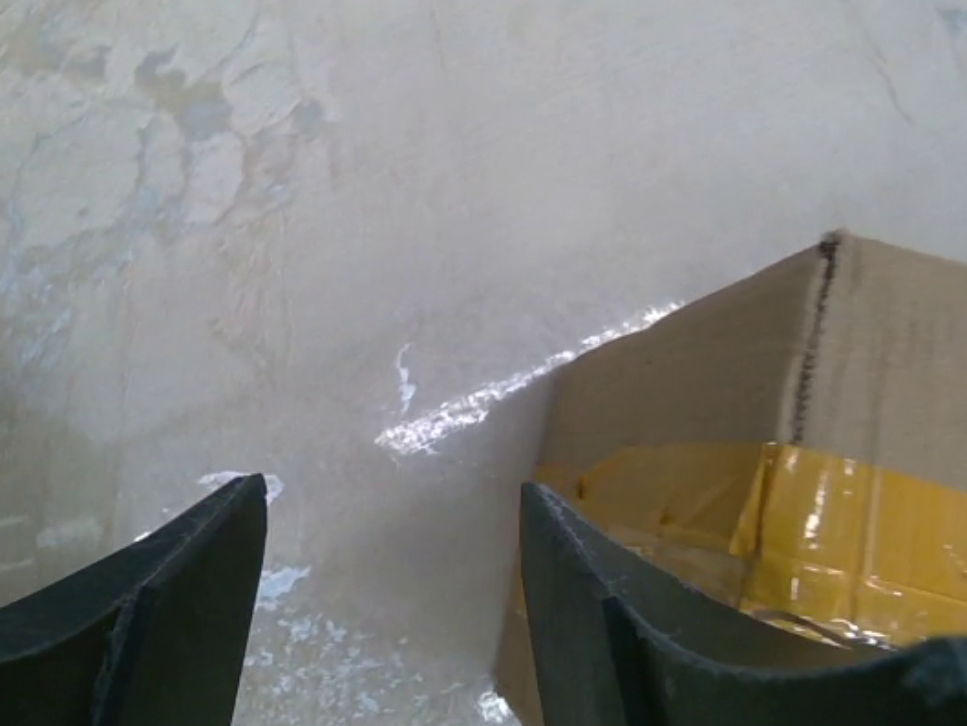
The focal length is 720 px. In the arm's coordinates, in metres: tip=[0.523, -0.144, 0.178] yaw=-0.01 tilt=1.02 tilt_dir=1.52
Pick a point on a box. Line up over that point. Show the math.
Box: pixel (860, 350)
Spot straight below the gripper: (381, 502)
Error right in the picture ≈ 0.089 m
Error up in the picture ≈ 0.027 m
Picture right, in the arm's axes = (cos(yaw), sin(yaw)) = (cos(-0.01), sin(-0.01)) = (1.000, -0.010)
Picture up, in the arm's axes = (-sin(yaw), cos(yaw)) = (0.010, 1.000)
Move = error right × picture right + error up × picture up = 0.089 × (1.000, -0.010) + 0.027 × (0.010, 1.000) = (0.089, 0.026) m
Goal = tip + move = (0.523, -0.144) + (0.089, 0.026) = (0.612, -0.118) m
Length of the move = √(0.089² + 0.026²) = 0.093 m
Already lined up (within 0.02 m)? 0.093 ≥ 0.02, so no
